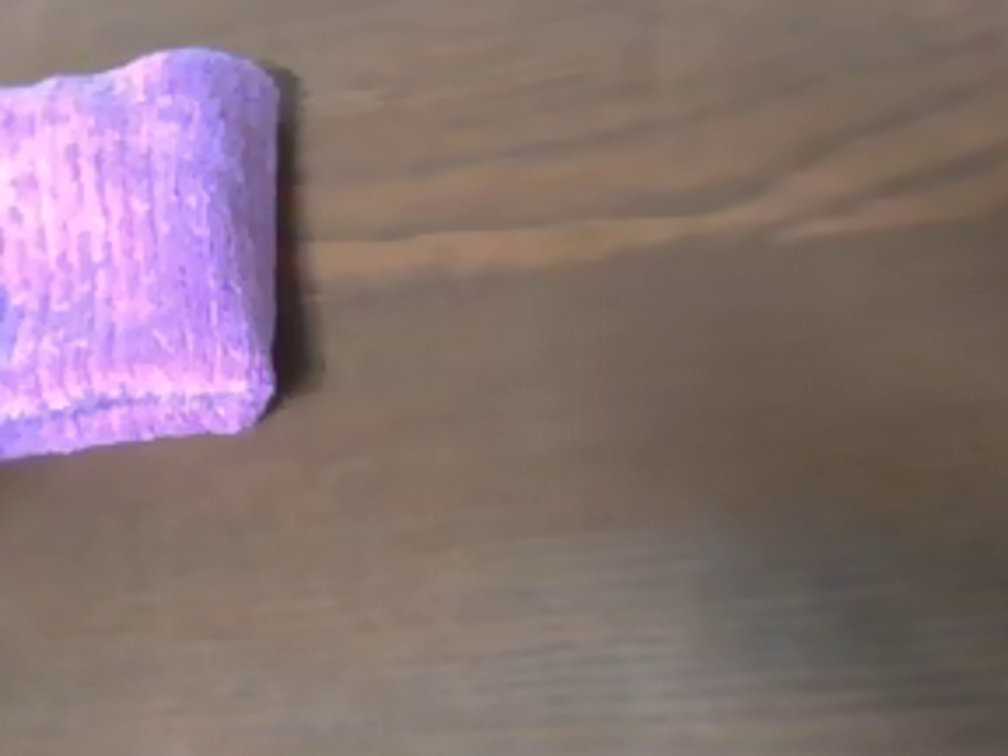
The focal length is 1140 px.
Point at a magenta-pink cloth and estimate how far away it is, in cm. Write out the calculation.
Location: (36, 239)
Edge pixels: (1, 89), (46, 454)
Size in the image = √((46 − 1)² + (454 − 89)²) = 368 px
True size ≈ 12.1 cm
Depth = focal length × true size ÷ size in the image = 1140 × 12.1 ÷ 368 = 37.5 cm
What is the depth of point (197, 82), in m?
0.363
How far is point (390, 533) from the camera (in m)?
0.320
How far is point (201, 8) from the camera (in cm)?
43.5
